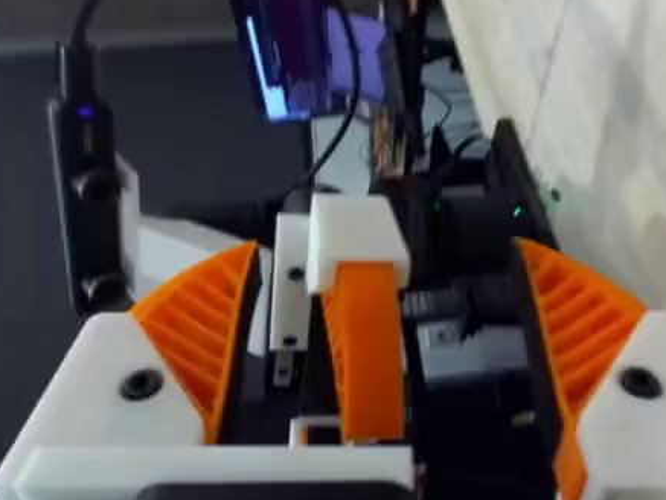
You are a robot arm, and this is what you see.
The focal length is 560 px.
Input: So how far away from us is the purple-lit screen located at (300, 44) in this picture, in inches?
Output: 84.8
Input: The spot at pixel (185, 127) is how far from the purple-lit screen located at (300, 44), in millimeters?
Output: 1308
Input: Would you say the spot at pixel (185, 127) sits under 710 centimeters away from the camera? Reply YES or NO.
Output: YES
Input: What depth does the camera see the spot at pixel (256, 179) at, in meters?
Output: 3.019
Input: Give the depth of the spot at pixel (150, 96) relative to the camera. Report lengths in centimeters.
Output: 338.8
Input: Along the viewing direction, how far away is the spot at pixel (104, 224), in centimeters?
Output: 31.6
